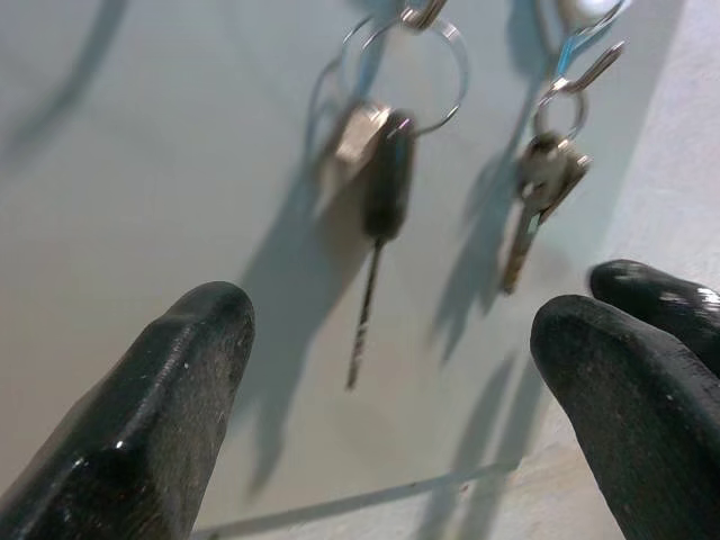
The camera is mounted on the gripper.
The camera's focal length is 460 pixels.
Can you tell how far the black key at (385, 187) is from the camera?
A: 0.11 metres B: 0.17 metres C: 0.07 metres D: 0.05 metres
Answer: A
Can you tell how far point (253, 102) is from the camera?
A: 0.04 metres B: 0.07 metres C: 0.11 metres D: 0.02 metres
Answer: C
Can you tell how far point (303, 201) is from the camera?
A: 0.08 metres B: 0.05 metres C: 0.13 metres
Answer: C
